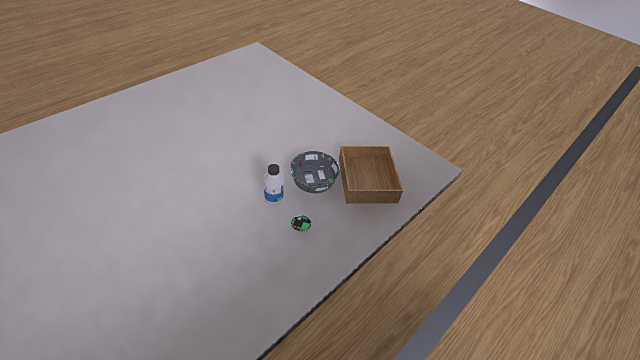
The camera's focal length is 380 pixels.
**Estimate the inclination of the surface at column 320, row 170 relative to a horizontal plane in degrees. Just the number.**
1

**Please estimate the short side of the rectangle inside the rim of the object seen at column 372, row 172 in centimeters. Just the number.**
14.2

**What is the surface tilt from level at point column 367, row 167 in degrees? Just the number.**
0

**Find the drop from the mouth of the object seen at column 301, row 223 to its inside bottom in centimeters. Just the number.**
0.6

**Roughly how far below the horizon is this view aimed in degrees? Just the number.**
47

